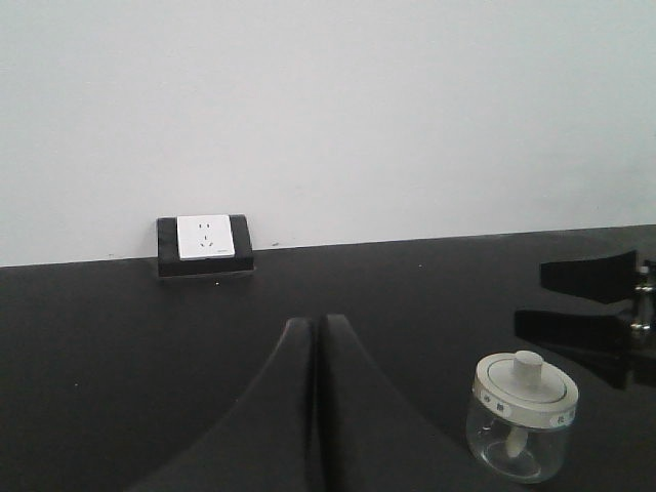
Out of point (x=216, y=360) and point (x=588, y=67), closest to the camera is point (x=216, y=360).
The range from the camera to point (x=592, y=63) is 963 mm.
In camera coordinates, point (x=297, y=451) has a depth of 66 mm.
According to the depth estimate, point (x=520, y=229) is 1057 mm from the camera.
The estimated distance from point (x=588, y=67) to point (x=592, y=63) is 11 mm.
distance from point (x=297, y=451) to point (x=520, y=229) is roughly 1078 mm
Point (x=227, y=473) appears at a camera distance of 60 mm.
